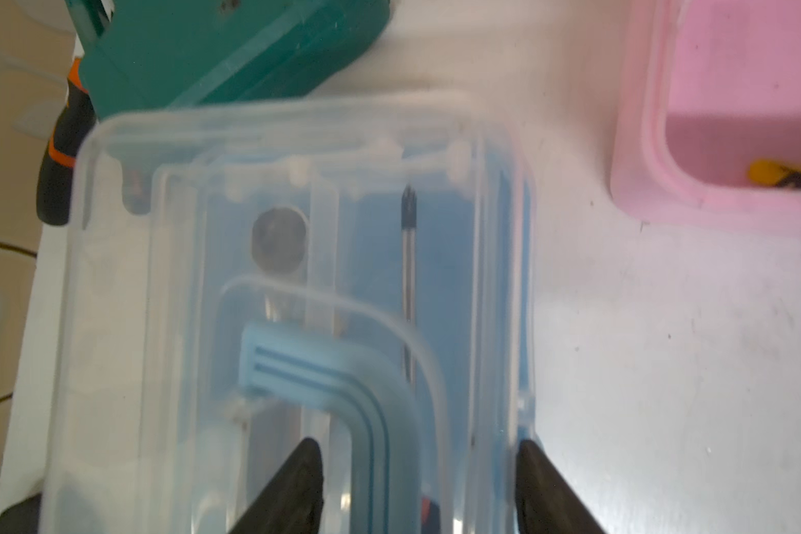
1. Shift the hand to face the orange-and-black screwdriver at 77,118: how much over and up or down, in cm? Round it.
left: 26 cm / up: 6 cm
2. Is the orange-and-black screwdriver at 77,118 beyond where the jaws end up after a 9 cm advance along their pointing direction? Yes or no?
yes
